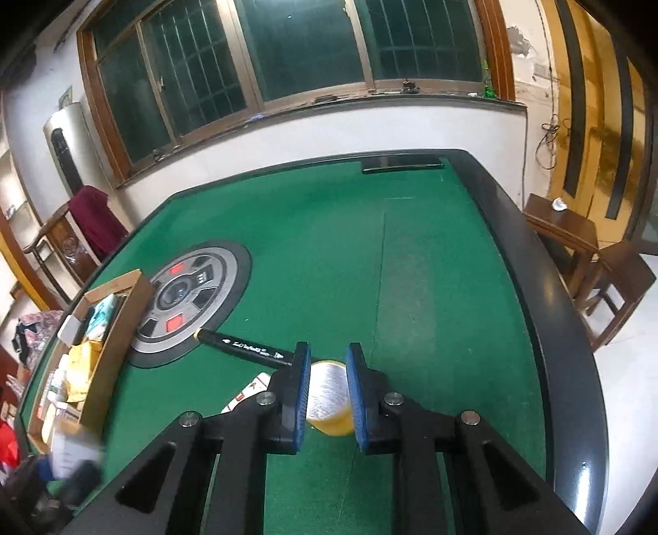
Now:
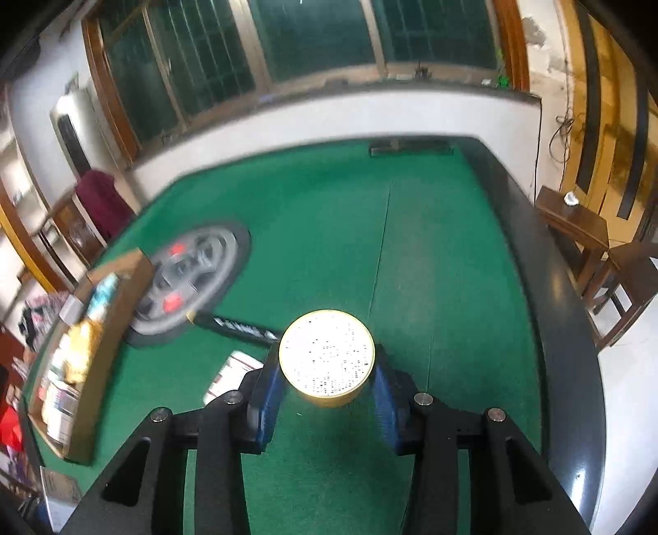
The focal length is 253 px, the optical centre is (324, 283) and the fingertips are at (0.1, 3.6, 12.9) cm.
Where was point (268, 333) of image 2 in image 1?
[275, 353]
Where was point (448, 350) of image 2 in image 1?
[449, 362]
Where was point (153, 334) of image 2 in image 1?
[156, 354]
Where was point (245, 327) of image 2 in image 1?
[252, 347]
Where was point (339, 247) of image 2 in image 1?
[340, 266]
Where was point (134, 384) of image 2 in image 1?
[139, 404]
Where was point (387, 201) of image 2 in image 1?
[383, 218]
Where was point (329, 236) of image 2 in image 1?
[329, 255]
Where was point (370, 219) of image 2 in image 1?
[368, 237]
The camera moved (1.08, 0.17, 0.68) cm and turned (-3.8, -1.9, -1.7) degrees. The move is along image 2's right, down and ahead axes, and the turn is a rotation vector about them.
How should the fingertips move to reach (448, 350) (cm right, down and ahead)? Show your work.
Same point in image 1: (449, 362)
Lens distortion: too large to triangulate
Depth ~ 15.7 cm
Right of the camera ~ 8.7 cm
Down from the camera ~ 4.7 cm
Offset = (right, down, depth) - fingertips = (8.7, 4.7, 15.7) - (0.1, 3.6, 12.9) = (8.6, 1.1, 2.8) cm
Between the fingers? no
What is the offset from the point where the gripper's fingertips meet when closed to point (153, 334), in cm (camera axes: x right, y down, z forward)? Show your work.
Same point in image 1: (156, 354)
Lens distortion: large, but it has little effect on this depth
Corrected for the turn = (156, 354) rotated by (3.8, 1.9, 1.7) degrees = (169, 330)
Shift in x = 169 - 153 = 16 px
Pixels from centre = 169 - 324 = -155 px
Depth = (focal length * move right - pixels from centre * move ahead) / shift = (253 * 1.08 - (-155) * 0.68) / 16 = (273.24 - (-105.4)) / 16 = 378.64 / 16 = 23.7 cm
Right of the camera ~ -19.6 cm
Down from the camera ~ 5.9 cm
Offset = (right, down, depth) - fingertips = (-19.6, 5.9, 23.7) - (0.1, 3.6, 12.9) = (-19.7, 2.3, 10.8) cm
Between the fingers? no
